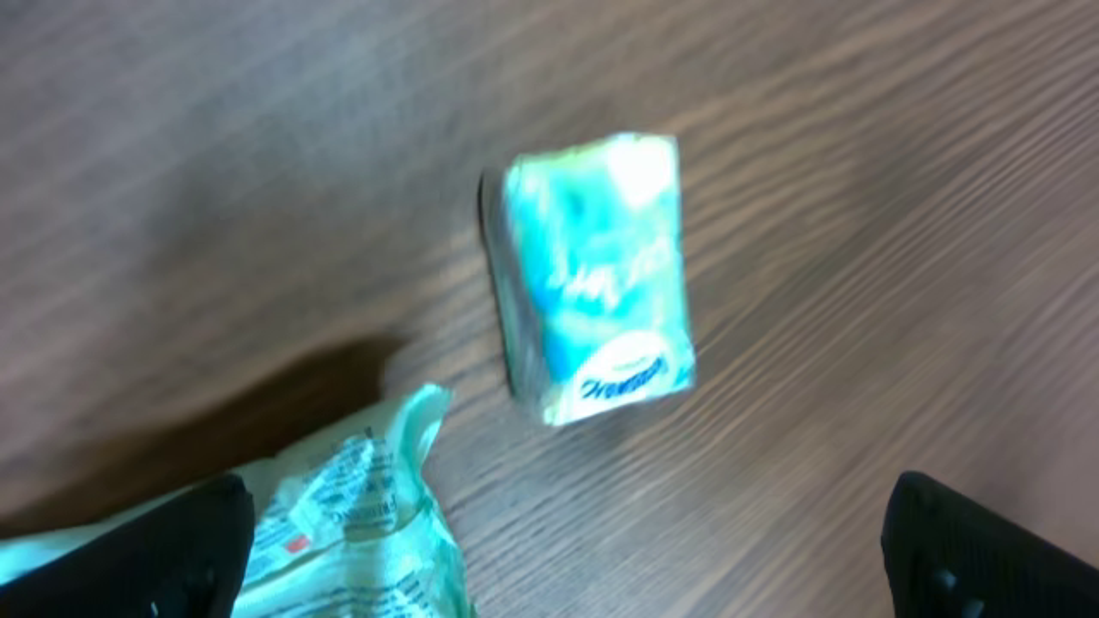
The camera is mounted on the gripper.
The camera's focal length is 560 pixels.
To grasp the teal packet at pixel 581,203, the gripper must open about 2.2 inches.
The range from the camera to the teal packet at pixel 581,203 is 5.7 inches.
